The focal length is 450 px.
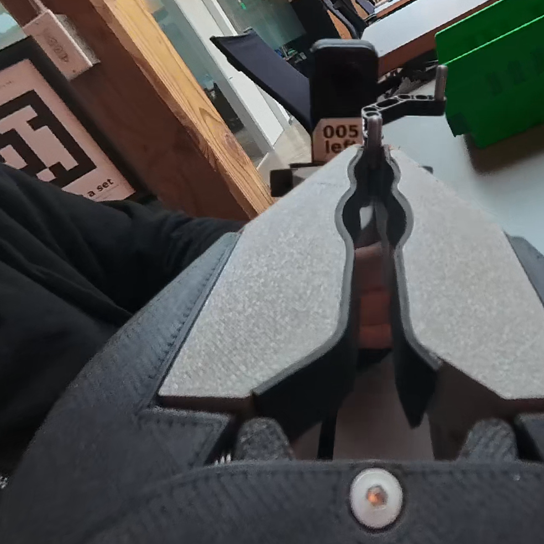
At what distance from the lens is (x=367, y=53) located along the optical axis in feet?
0.849

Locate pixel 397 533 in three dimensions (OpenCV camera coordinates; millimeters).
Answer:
(14, 27, 51)

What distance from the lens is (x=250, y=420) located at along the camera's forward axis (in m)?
0.070

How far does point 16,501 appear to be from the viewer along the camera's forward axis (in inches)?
2.65

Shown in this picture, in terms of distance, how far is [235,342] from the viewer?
78 mm

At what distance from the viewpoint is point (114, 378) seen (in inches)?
3.05

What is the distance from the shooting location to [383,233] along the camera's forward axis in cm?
22.1

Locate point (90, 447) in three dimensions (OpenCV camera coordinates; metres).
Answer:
(-0.021, 0.021, 0.070)

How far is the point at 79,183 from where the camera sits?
80.3 cm

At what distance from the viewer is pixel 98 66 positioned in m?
0.951

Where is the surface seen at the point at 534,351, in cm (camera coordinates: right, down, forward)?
(4.2, 1.3, 6.7)

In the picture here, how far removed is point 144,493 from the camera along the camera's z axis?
0.209 ft
